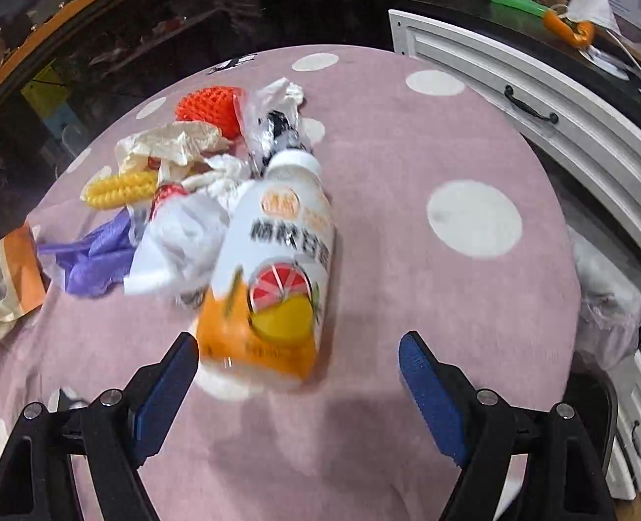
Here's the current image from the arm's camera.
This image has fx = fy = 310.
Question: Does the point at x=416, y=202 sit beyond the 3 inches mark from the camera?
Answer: yes

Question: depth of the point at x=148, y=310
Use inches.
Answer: about 8.1 inches

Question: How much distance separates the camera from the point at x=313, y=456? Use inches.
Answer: about 5.3 inches

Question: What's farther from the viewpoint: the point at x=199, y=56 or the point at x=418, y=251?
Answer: the point at x=199, y=56

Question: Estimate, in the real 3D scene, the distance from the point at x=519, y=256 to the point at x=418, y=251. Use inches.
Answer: about 2.8 inches

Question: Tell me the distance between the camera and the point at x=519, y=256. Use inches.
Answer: about 6.6 inches

